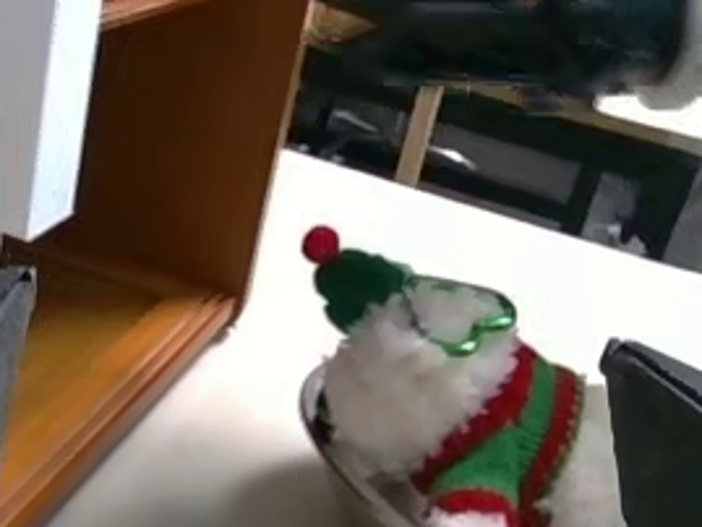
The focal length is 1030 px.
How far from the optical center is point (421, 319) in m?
0.356

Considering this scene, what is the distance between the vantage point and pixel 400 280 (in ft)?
1.203

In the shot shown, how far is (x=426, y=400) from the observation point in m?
0.352

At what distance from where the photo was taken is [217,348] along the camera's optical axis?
481mm

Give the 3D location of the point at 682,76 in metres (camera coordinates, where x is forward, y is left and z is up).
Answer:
(0.361, -0.112, 0.064)

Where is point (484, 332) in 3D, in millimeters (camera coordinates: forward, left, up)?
(354, -44, -23)

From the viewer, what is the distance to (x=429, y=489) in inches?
13.90

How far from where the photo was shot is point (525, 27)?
350 millimetres

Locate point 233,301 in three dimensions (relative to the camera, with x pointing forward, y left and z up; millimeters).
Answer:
(487, 56, -18)

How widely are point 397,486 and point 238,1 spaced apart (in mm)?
205

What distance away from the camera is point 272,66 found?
0.430m

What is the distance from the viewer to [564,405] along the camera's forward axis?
36.4cm

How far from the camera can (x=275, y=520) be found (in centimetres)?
38.2
